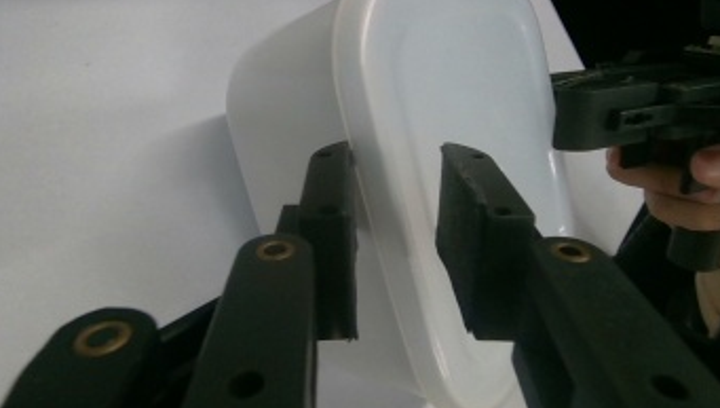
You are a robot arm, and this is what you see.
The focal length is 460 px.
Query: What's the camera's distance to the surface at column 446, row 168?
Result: Its depth is about 4.1 inches.
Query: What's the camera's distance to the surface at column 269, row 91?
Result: Its depth is about 5.7 inches.
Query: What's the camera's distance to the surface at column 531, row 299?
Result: Its depth is about 3.0 inches.
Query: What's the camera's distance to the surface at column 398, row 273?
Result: Its depth is about 4.3 inches.
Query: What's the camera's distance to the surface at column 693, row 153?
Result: Its depth is about 7.8 inches.
